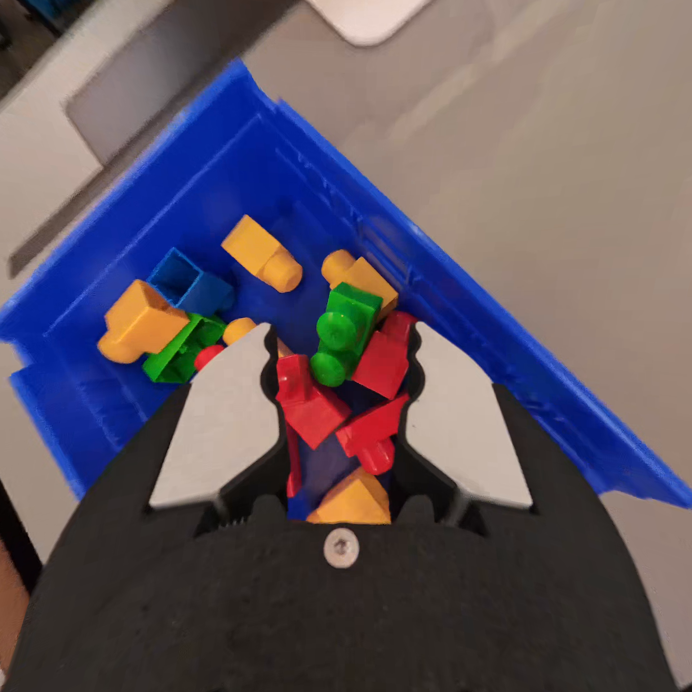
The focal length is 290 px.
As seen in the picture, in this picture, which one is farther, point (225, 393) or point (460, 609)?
point (225, 393)

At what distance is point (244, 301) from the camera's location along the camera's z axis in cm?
25.1

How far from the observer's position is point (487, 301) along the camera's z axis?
120 millimetres

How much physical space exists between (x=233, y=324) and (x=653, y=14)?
1.250 ft

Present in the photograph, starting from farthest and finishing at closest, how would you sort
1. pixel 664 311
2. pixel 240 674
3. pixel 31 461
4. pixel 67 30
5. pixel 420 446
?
pixel 67 30 > pixel 31 461 > pixel 664 311 > pixel 420 446 > pixel 240 674

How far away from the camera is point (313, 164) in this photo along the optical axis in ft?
0.538

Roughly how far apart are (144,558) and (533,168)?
0.296m

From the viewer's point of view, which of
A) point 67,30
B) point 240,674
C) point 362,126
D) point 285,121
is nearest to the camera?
point 240,674

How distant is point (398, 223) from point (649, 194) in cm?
20.7

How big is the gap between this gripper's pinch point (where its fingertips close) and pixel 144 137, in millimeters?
315

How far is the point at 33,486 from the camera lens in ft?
0.924

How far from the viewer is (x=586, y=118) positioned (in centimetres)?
21.3

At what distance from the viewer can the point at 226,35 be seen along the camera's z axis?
279mm

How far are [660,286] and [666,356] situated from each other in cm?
4.7

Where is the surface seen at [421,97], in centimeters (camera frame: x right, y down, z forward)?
(6.2, -20.4, 23.9)

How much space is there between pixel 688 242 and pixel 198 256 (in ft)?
1.134

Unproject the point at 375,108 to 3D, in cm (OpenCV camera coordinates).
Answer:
(2.5, -20.1, 24.5)

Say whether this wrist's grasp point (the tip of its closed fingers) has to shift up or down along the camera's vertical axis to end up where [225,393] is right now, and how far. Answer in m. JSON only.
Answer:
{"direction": "down", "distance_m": 0.024}

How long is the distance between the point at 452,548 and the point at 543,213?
247mm

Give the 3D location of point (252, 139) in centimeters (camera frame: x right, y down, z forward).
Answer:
(-5.9, -13.1, 18.3)

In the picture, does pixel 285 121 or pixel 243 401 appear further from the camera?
pixel 285 121

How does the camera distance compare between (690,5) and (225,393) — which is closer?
(225,393)

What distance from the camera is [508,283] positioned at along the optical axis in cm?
21.5

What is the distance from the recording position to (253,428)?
0.247 ft

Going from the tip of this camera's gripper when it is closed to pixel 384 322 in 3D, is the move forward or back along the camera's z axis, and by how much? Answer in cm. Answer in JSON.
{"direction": "forward", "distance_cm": 6.5}

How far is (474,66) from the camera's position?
0.232 m

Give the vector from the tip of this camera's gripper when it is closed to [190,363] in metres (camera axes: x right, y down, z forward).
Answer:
(-0.134, 0.025, 0.107)
